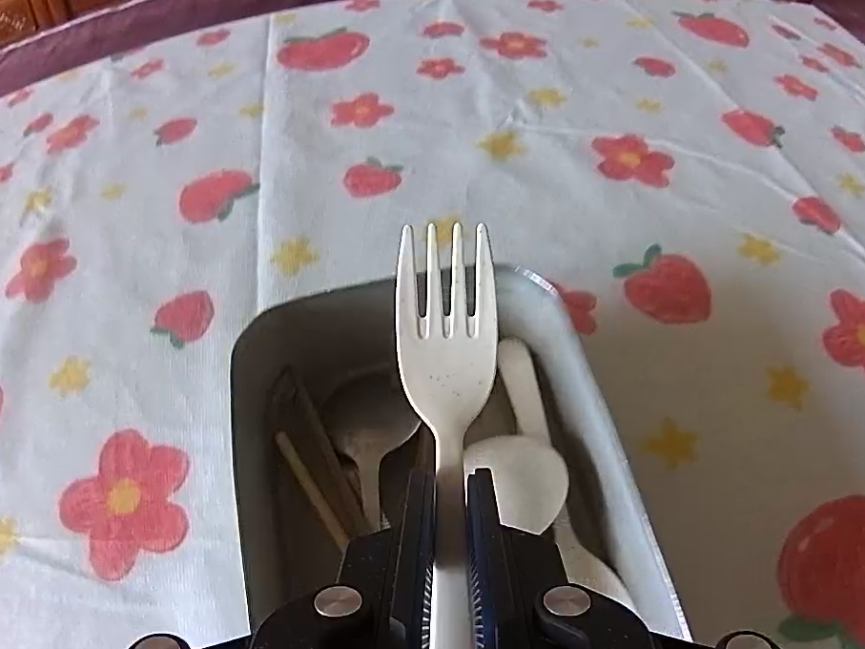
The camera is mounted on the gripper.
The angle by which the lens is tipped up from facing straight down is 37°.
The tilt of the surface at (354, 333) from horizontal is 87°.
